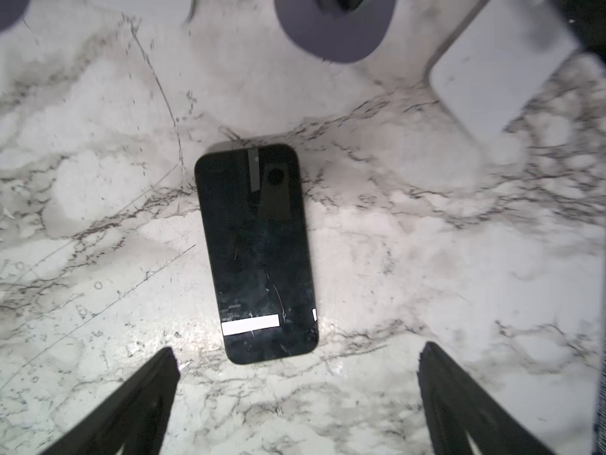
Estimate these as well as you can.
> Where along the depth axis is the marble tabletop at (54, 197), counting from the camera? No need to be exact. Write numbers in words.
Sixteen centimetres
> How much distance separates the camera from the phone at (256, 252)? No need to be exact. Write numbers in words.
Eighteen centimetres
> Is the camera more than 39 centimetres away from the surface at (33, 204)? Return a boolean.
False
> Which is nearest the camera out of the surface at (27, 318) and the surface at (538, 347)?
The surface at (27, 318)
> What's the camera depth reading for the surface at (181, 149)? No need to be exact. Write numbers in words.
Seventeen centimetres
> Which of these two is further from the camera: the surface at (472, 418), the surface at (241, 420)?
The surface at (241, 420)
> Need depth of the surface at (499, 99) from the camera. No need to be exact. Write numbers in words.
Nineteen centimetres
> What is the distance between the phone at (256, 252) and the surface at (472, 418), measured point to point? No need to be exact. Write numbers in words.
Fourteen centimetres
